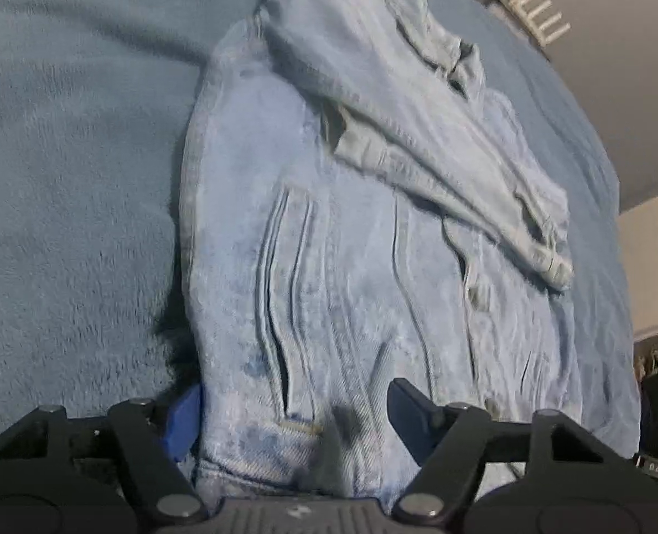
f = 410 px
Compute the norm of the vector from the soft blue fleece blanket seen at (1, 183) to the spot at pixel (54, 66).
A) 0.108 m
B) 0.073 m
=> B
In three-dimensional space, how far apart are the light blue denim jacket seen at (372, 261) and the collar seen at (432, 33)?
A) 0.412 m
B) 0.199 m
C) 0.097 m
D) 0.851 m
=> A
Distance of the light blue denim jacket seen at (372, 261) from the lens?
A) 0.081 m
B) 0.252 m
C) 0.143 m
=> B
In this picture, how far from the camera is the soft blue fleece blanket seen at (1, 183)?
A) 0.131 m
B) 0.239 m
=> A
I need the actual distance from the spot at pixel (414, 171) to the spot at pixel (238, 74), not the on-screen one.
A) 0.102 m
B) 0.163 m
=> B
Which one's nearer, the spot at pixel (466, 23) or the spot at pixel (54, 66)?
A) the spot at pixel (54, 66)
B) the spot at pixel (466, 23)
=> A
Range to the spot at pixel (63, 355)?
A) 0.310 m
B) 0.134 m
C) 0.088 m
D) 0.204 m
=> B
